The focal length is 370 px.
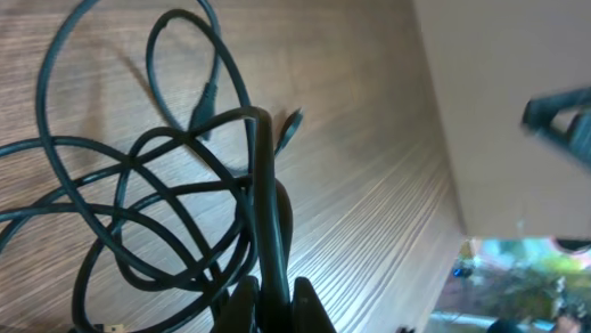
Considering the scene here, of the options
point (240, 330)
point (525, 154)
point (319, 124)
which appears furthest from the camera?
point (525, 154)

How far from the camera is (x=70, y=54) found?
0.782 feet

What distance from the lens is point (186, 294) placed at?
289mm

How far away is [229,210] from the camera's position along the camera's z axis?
0.332m

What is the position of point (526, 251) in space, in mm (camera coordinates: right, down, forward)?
(1348, 496, 2213)

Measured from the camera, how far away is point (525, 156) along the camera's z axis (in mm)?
755

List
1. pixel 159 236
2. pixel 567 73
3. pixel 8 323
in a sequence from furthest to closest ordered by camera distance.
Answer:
pixel 567 73 > pixel 159 236 > pixel 8 323

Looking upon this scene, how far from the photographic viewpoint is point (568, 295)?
78.78 inches

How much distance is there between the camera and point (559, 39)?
0.659 m

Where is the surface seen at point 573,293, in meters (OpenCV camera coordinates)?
(1.457, 0.667, 2.000)

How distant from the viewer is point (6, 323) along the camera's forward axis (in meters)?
0.198

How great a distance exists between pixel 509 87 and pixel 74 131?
2.470ft

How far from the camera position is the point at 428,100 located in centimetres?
76.2

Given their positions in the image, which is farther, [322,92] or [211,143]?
[322,92]

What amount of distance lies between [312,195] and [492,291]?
2.234m

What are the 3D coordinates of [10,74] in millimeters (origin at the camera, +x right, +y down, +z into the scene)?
(-171, -55, 211)

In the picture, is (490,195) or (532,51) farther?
(490,195)

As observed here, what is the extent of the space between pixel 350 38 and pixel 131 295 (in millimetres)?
440

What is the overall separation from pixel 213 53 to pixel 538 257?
7.964 ft

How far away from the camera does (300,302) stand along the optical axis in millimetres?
77

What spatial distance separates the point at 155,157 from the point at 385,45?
0.482 metres

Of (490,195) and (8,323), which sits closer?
(8,323)

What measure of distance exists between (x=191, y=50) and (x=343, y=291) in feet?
1.078
